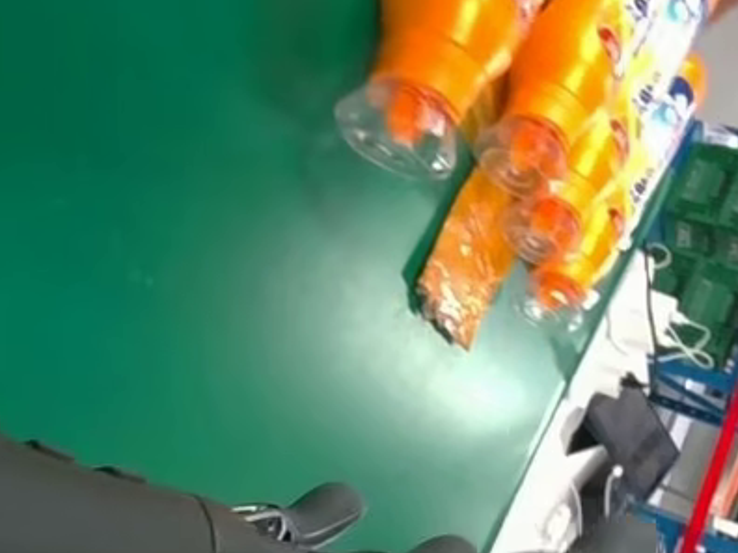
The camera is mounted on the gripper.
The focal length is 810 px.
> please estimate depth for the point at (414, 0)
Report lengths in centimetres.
About 38.9 cm.
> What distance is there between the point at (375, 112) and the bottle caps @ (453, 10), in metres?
Around 0.059 m.
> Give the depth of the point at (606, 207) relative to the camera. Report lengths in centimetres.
62.1 cm from the camera.
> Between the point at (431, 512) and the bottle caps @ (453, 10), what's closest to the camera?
The bottle caps @ (453, 10) is closest.
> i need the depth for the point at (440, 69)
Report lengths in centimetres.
38.3 cm.
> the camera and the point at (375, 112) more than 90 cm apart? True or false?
false
